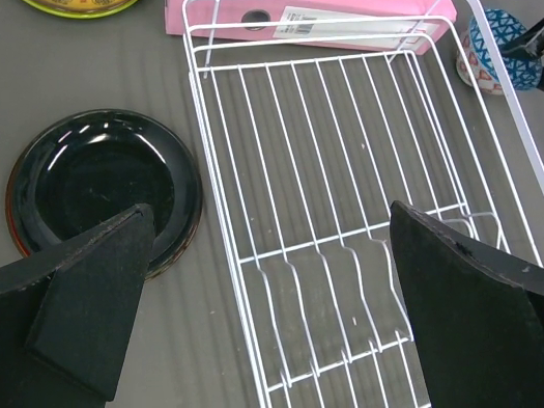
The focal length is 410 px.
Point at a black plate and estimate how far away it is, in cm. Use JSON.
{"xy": [99, 163], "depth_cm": 36.2}
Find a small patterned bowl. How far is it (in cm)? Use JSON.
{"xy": [507, 28], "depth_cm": 50.1}
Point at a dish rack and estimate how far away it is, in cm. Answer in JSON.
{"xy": [318, 135], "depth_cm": 44.4}
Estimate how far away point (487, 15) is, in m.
0.504
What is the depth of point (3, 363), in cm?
6.8
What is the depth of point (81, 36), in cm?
39.7
